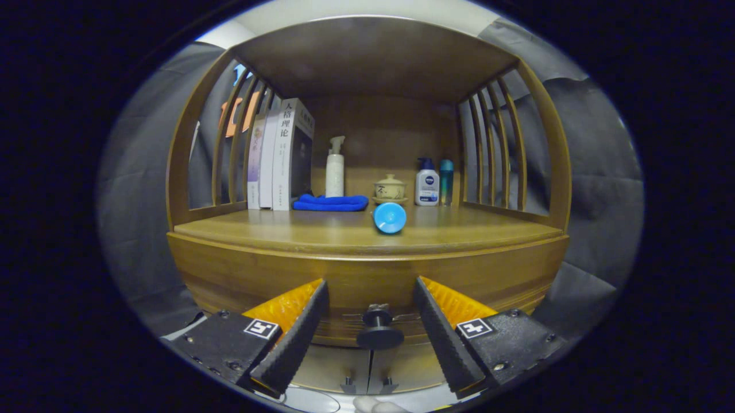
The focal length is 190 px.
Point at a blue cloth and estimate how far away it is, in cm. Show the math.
Position in the image: (335, 202)
Opposite edges: (295, 201), (367, 204)
Apparent size = sqrt((367 - 295)^2 + (204 - 201)^2) = 72 px
Actual size: about 14.6 cm
Distance = focal length * actual size / apparent size = 190 * 14.6 / 72 = 38.5 cm
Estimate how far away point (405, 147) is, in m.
0.49
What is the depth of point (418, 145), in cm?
48.6
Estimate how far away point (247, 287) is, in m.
0.14
